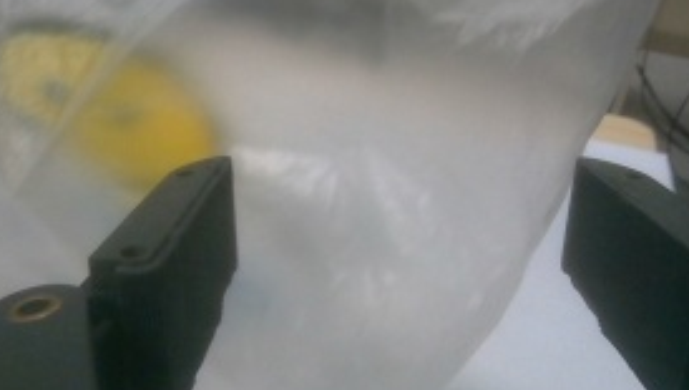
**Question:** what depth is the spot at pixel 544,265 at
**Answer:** 0.325 m

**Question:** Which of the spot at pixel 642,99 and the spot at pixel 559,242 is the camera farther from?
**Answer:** The spot at pixel 642,99

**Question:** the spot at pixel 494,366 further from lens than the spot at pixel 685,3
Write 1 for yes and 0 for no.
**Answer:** 0

